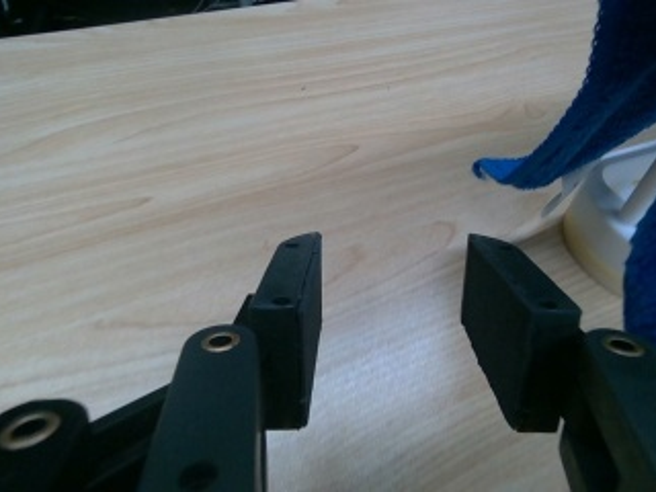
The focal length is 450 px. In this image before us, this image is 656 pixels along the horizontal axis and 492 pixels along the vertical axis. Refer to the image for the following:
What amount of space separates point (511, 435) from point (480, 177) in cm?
11.8

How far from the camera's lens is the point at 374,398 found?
141mm

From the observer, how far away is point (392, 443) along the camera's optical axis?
0.433 feet

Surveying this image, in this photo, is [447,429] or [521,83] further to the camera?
[521,83]

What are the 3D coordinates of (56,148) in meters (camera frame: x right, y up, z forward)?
(-0.132, 0.047, 0.222)

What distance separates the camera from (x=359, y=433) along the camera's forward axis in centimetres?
13.4

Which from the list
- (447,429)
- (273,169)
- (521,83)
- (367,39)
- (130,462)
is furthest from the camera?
(367,39)

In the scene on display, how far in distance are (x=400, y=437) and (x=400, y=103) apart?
17.8 centimetres

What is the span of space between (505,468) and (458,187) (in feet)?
0.391

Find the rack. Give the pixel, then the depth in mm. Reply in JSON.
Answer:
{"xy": [597, 210], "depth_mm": 160}

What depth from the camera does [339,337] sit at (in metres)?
0.155

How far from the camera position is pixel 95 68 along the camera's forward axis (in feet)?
0.881

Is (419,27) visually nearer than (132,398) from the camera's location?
No

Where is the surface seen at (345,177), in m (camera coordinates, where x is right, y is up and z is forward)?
(0.008, 0.032, 0.207)

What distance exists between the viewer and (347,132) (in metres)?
0.229

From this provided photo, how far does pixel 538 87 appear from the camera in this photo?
0.257 metres

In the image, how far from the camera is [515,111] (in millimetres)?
241

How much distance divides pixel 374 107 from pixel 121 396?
0.601ft
